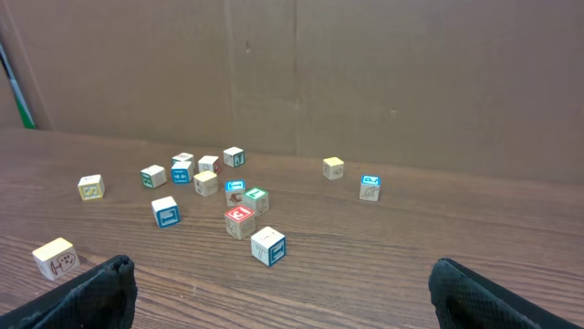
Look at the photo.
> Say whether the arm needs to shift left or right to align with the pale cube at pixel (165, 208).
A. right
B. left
B
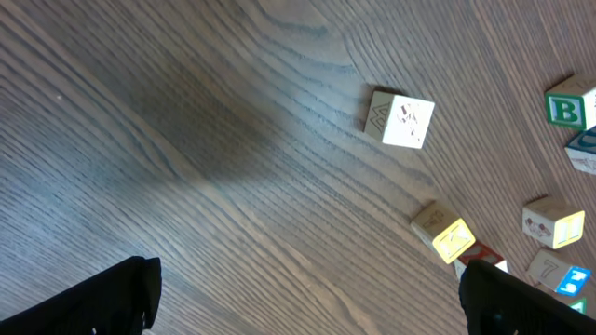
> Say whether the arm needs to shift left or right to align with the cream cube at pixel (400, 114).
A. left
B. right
B
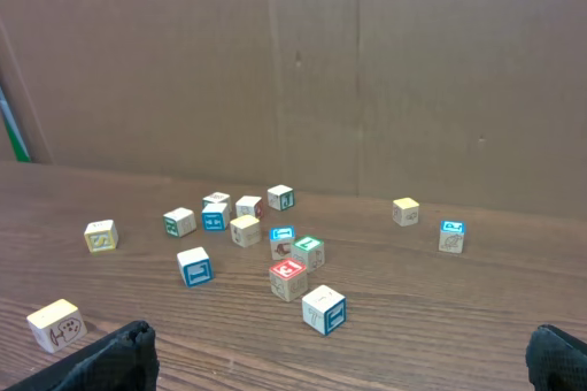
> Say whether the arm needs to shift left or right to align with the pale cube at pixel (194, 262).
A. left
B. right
A
